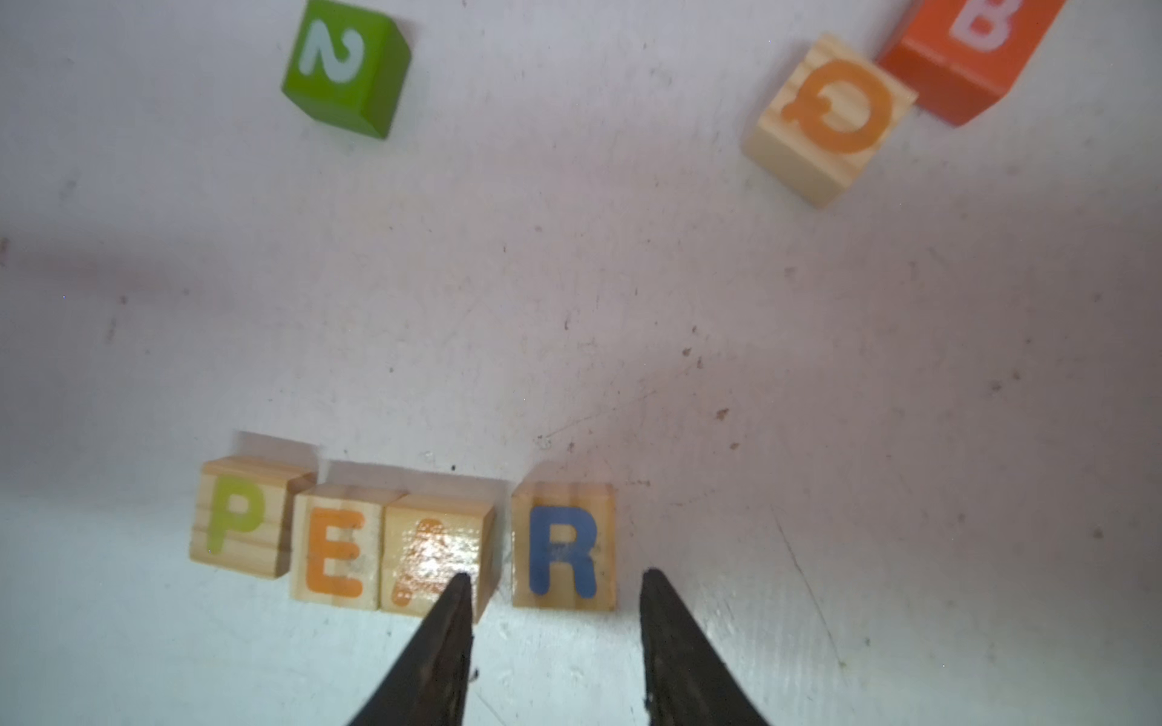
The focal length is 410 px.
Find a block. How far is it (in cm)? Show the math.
Location: (829, 119)
Edges: (782, 87), (873, 155)
Apparent span = √((873 − 782)² + (155 − 87)²) = 114 px
Real span ≈ 3.0 cm
Depth = focal length × real span ÷ apparent span = 410 × 3.0 ÷ 114 = 10.8 cm
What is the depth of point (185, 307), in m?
0.148
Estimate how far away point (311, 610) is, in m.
0.140
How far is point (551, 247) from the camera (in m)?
0.134
